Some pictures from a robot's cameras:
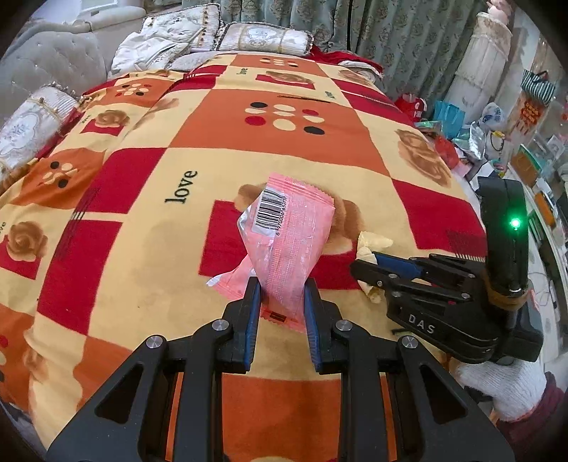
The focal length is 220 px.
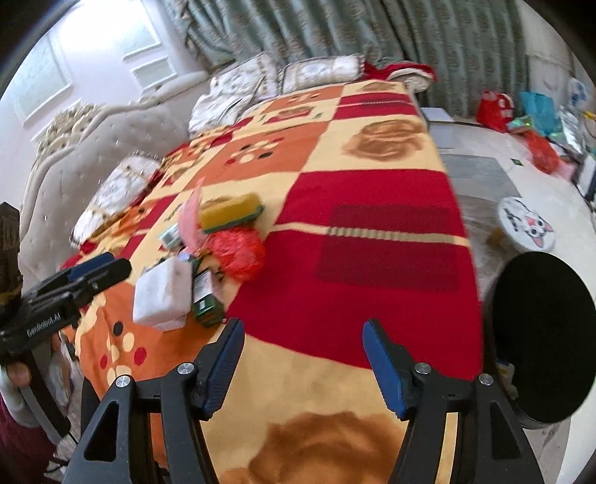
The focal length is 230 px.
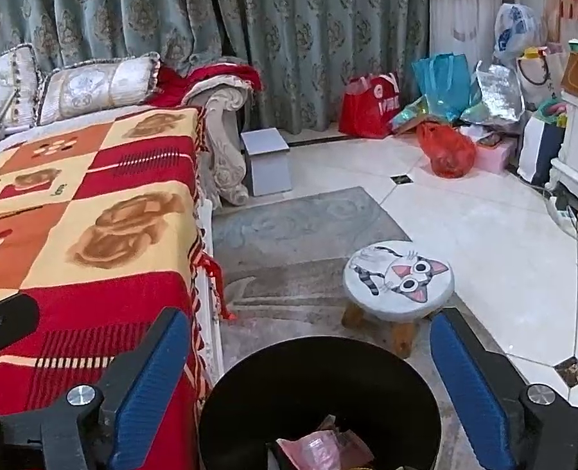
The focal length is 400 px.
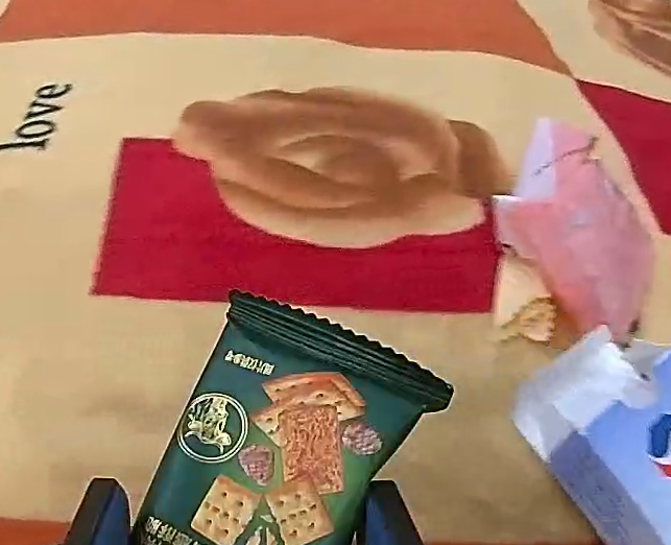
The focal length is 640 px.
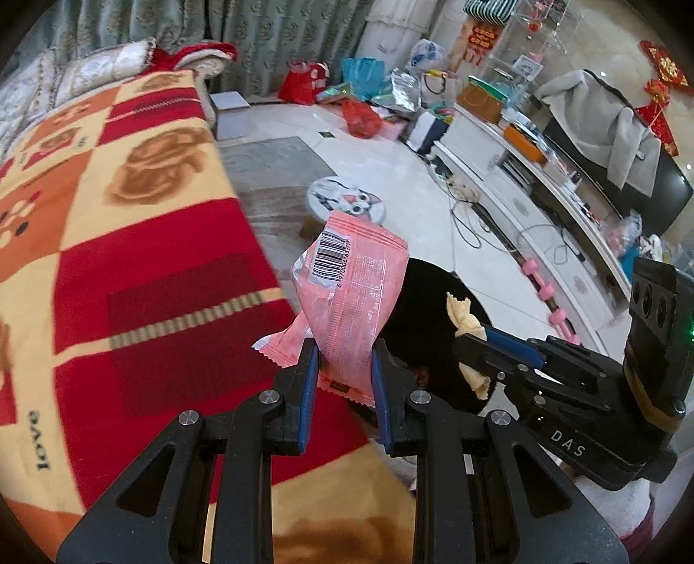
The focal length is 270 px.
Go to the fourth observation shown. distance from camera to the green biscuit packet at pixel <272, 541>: 10.7 centimetres
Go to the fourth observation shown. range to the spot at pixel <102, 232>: 22.3 centimetres
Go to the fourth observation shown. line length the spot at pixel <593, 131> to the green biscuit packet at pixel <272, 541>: 28.3 centimetres
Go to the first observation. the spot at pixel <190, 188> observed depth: 23.2 centimetres
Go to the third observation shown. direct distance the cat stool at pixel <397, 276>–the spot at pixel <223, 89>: 91.3 centimetres
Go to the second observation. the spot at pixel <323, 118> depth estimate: 51.7 centimetres
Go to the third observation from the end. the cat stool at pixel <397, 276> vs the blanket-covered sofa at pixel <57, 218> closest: the blanket-covered sofa
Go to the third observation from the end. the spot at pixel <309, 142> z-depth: 216.4 centimetres
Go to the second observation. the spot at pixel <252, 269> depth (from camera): 22.0 centimetres
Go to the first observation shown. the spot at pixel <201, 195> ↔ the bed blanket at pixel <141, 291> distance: 12.0 centimetres
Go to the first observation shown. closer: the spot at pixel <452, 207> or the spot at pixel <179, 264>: the spot at pixel <179, 264>
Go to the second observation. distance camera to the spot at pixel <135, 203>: 89.2 centimetres
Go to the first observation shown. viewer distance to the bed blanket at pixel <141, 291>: 16.1 centimetres
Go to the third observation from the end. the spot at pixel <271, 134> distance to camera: 174.3 centimetres
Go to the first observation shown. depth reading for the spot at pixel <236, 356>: 6.8 centimetres
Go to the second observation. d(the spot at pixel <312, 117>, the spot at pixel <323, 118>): 4.2 centimetres
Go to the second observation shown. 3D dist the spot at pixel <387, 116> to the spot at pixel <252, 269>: 48.0 centimetres
